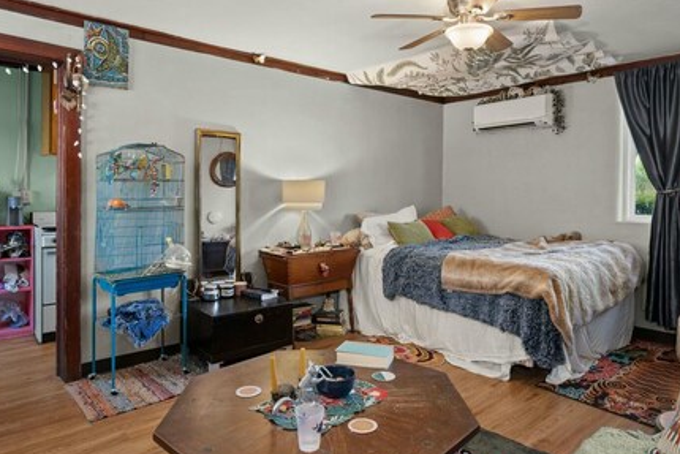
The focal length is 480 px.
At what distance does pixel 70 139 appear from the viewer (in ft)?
10.4

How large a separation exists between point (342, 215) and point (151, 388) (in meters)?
2.33

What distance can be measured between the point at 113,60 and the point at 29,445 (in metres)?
2.32

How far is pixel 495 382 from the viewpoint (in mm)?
3146

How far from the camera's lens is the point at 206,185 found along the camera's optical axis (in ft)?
12.4

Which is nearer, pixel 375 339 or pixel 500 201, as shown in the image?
pixel 375 339

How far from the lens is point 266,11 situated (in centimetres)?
300

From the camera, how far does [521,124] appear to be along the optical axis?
4.77 meters

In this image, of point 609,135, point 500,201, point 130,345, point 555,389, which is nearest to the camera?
point 555,389

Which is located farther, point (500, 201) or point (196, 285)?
point (500, 201)

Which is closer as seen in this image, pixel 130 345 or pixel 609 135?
pixel 130 345

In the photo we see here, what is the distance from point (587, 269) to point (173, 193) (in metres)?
3.04

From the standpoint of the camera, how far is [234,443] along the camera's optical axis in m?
1.51

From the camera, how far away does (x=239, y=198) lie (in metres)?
3.95

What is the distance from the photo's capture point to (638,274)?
3925 millimetres

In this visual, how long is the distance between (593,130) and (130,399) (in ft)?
14.1

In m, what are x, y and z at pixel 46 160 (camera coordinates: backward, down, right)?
(-4.62, -0.63, -2.74)

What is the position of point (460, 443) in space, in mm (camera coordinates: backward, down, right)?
(-1524, 678, 384)

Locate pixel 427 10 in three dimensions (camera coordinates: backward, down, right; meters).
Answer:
(-2.86, -1.33, 0.54)

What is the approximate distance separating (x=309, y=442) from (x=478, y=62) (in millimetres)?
3164

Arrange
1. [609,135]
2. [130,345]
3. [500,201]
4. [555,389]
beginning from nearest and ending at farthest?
[555,389] < [130,345] < [609,135] < [500,201]

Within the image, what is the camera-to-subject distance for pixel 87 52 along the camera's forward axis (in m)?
3.17

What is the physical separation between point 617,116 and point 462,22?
2.43 meters
